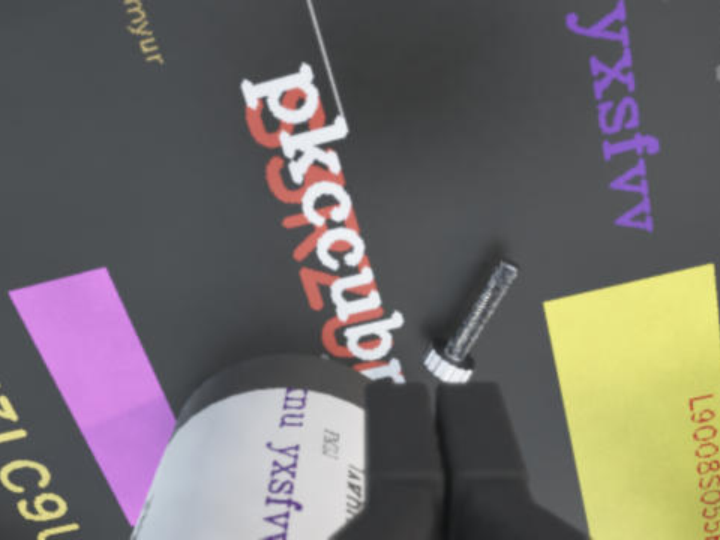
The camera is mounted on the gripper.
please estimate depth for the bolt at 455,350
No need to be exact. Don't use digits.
Seven inches
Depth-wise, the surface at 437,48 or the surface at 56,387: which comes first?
The surface at 437,48
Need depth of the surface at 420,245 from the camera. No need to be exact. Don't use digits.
Seven inches
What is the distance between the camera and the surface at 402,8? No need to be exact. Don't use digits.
Six inches
